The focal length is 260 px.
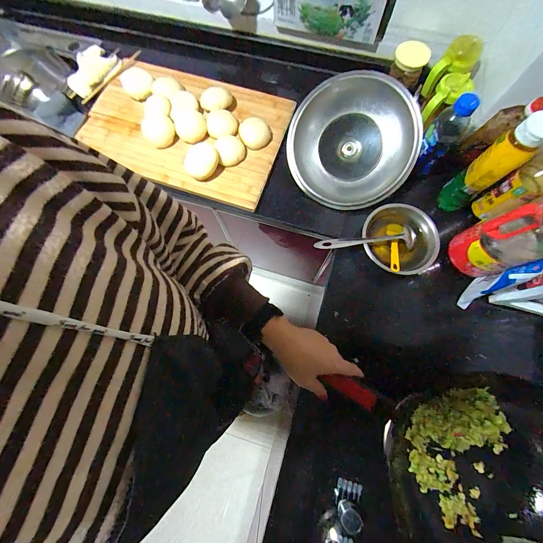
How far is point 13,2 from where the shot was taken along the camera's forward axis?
2.578 feet

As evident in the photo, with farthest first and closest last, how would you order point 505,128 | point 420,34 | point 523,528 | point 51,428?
point 420,34
point 505,128
point 523,528
point 51,428

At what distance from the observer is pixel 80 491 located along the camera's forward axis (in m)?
0.15

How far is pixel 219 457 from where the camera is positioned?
47.35 inches

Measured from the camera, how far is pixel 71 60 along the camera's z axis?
784mm

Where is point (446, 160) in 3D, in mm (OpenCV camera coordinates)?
(399, -253, 588)

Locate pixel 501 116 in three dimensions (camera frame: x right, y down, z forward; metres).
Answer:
(0.438, -0.295, 0.491)

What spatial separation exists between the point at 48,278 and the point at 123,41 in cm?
107.3

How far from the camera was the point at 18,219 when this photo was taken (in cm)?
15.0

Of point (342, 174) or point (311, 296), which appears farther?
point (311, 296)

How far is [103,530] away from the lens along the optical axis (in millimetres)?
162

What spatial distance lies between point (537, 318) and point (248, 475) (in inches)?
48.08

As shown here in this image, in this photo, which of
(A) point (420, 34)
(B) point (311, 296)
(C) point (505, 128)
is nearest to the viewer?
(C) point (505, 128)

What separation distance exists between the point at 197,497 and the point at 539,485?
1.23 m

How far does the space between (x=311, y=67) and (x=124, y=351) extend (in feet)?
2.98

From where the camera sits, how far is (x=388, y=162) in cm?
62.3

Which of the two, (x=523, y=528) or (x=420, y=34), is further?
(x=420, y=34)

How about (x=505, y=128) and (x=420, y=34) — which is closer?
(x=505, y=128)

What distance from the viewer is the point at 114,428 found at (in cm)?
17.5

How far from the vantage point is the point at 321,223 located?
643 millimetres

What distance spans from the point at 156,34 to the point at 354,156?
2.435ft

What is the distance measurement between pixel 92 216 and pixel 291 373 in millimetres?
299

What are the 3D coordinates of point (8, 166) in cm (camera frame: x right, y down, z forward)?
(-15.4, -6.2, 15.1)
